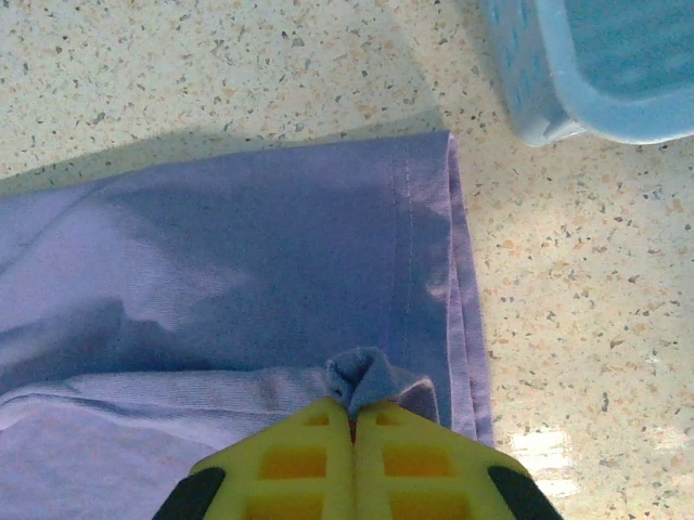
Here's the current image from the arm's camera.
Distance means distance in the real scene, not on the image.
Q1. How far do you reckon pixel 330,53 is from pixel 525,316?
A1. Around 13.5 centimetres

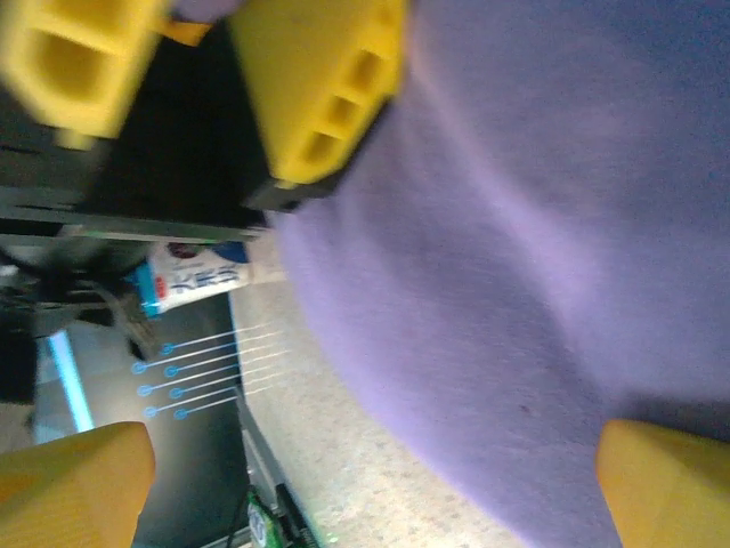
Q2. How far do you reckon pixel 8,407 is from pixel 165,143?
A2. Around 12.2 centimetres

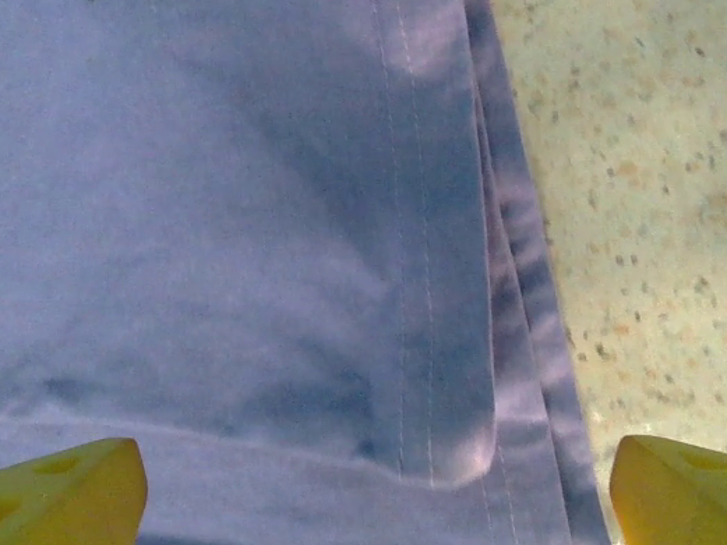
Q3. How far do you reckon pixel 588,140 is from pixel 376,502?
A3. Around 11.5 centimetres

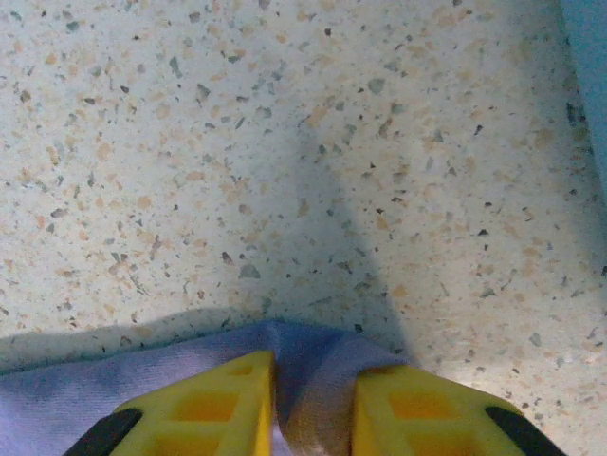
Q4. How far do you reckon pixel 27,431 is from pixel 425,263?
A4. Around 12.3 centimetres

